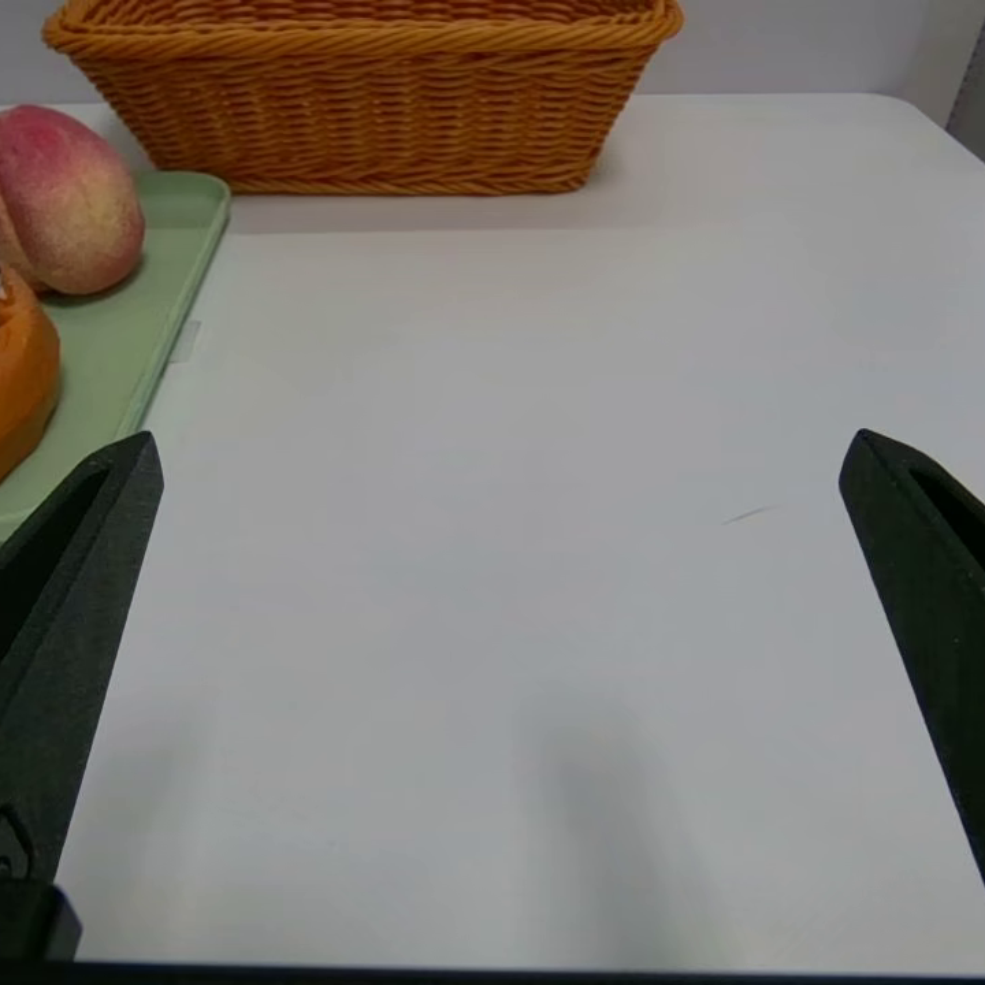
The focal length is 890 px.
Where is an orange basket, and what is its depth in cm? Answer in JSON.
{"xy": [308, 97], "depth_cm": 41.0}
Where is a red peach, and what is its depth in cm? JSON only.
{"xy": [47, 186], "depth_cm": 33.8}
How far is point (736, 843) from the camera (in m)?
0.195
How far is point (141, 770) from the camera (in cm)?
21.2
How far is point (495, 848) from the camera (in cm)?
19.6
